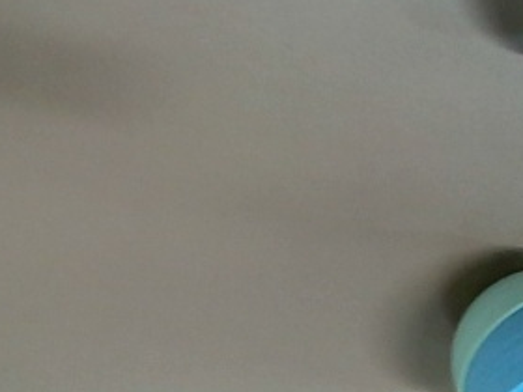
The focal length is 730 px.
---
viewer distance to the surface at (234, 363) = 51 centimetres
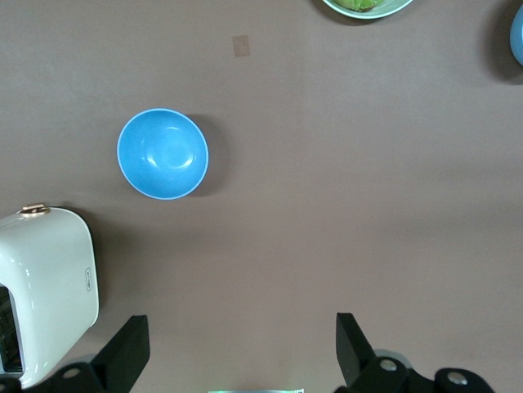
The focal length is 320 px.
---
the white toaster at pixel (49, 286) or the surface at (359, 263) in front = the white toaster at pixel (49, 286)
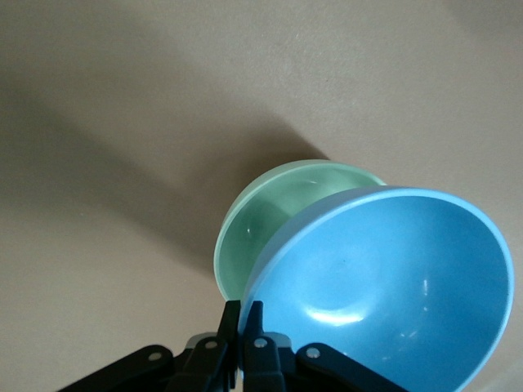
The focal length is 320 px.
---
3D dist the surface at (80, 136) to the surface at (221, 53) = 11 centimetres
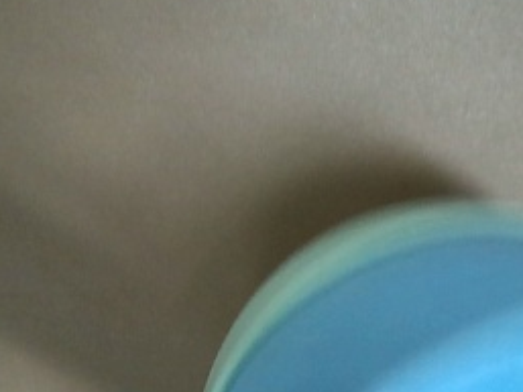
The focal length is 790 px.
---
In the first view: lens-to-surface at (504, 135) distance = 47 centimetres
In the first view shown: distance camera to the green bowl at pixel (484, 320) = 48 centimetres
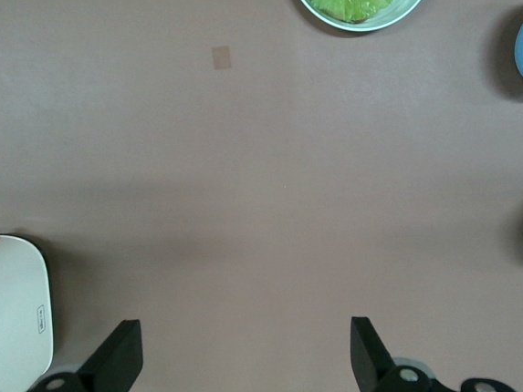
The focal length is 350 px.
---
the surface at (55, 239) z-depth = 54 centimetres
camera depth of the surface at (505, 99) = 50 centimetres
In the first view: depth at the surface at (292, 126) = 43 centimetres
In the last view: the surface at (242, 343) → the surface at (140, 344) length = 45 centimetres
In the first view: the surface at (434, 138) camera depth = 46 centimetres
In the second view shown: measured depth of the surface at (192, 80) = 50 centimetres
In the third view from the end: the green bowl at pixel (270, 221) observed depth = 24 centimetres
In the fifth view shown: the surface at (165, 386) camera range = 58 centimetres
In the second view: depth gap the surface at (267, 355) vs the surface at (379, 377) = 52 centimetres
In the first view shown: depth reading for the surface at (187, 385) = 51 centimetres
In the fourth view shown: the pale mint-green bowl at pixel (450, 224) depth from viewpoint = 22 centimetres
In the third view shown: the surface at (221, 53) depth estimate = 20 centimetres
